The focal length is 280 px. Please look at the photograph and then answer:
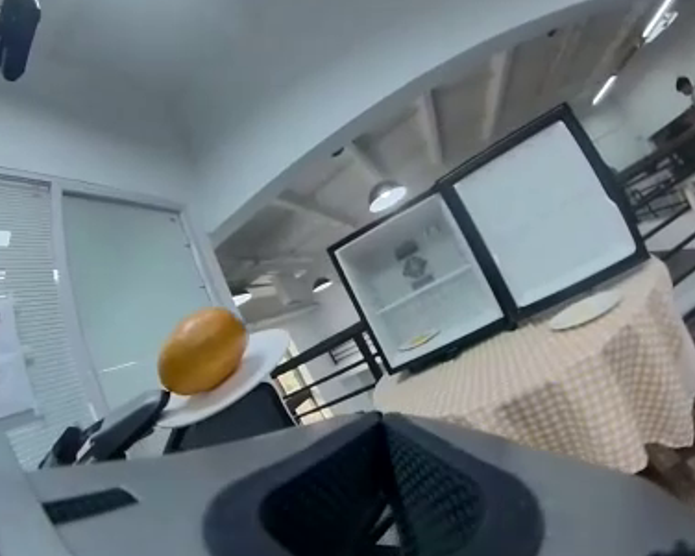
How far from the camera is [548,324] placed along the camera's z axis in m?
0.581

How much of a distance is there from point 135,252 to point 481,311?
1.897 meters

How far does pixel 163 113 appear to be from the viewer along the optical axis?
222.2cm

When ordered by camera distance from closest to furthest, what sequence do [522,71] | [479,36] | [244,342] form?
[244,342], [479,36], [522,71]

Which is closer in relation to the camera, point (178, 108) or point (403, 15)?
point (403, 15)

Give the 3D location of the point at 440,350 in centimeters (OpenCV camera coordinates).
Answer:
(28.0, 22.2, 80.1)

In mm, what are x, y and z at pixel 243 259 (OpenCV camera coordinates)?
(-1872, -324, 4907)

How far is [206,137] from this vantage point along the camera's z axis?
2.240 metres

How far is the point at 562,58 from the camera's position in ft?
9.126

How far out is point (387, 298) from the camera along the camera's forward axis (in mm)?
1050

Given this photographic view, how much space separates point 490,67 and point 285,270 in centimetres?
475.7

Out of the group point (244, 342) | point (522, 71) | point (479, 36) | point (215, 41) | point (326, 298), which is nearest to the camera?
point (244, 342)

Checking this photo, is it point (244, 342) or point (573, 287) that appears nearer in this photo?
point (244, 342)

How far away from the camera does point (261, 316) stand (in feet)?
16.973

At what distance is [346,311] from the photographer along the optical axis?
190.16 inches

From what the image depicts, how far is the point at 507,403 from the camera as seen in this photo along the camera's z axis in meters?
0.415

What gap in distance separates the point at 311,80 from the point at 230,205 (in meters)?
1.132

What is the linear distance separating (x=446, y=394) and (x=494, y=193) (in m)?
0.526

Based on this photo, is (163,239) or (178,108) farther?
(178,108)

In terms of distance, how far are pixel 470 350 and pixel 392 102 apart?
5.443 ft

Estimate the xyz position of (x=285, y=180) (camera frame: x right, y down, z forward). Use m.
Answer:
(-0.467, -0.720, 1.997)

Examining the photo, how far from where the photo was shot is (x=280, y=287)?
5.128 m

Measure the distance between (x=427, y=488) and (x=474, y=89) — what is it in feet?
15.615
